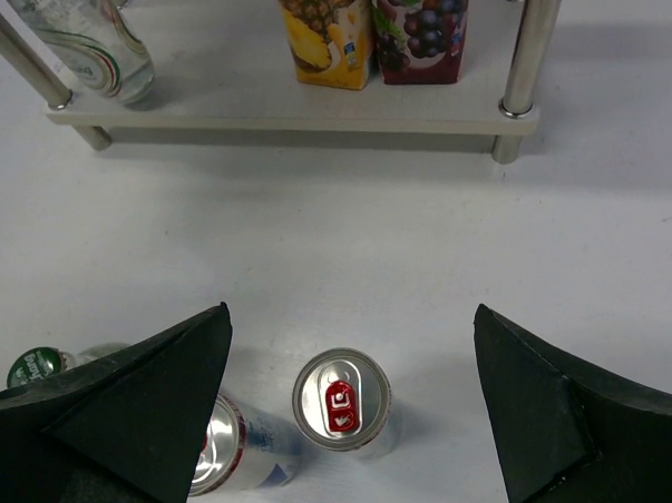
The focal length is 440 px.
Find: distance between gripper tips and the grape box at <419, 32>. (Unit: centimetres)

29.5cm

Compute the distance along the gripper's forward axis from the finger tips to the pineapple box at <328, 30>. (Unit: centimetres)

29.3cm

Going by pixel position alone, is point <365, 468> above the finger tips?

No

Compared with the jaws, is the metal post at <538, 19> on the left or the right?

Right

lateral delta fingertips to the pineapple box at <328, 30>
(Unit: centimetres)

Left 2.8cm

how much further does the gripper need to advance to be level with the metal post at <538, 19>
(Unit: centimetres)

24.3cm

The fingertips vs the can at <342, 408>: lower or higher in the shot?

Higher

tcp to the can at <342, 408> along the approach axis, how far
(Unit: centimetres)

0.5cm

